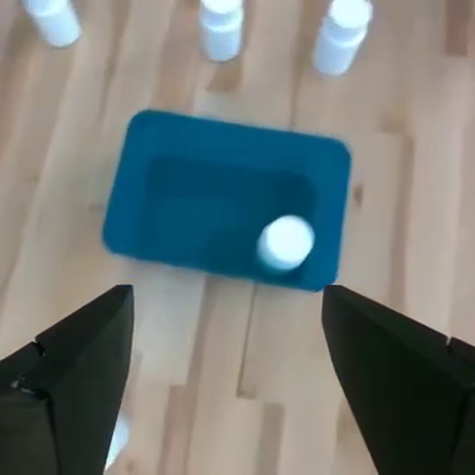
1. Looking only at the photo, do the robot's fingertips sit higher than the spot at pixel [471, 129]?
No.
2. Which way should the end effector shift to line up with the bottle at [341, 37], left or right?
Right, I think.
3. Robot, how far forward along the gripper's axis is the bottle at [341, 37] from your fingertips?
About 32.3 cm along the axis.
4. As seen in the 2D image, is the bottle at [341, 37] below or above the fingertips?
The bottle at [341, 37] appears above the fingertips in the 2D image.
